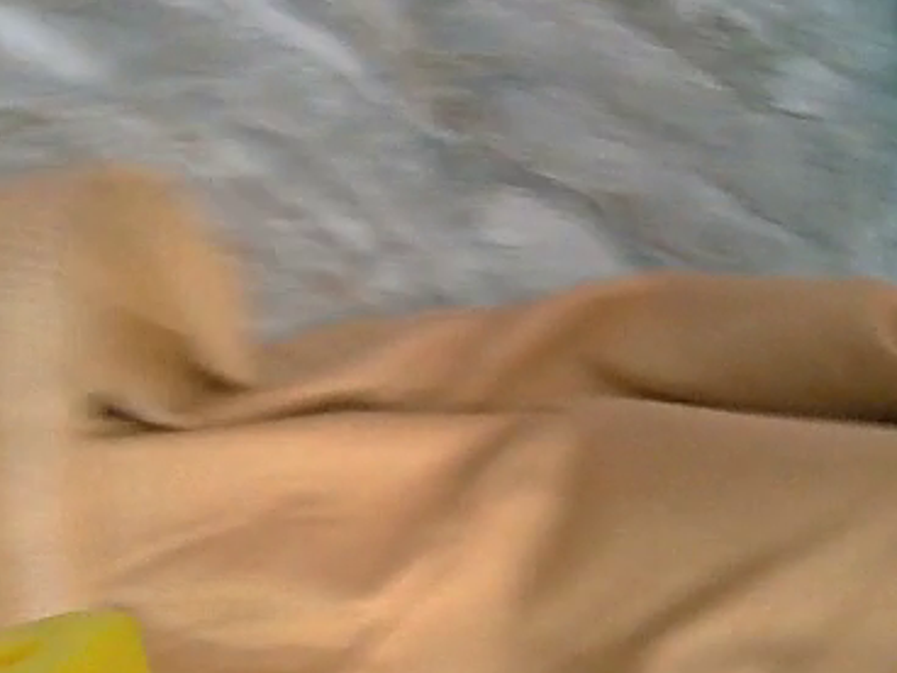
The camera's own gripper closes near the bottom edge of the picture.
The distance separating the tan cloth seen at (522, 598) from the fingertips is 6 inches.
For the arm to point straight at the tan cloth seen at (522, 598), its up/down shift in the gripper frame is 4 inches down.
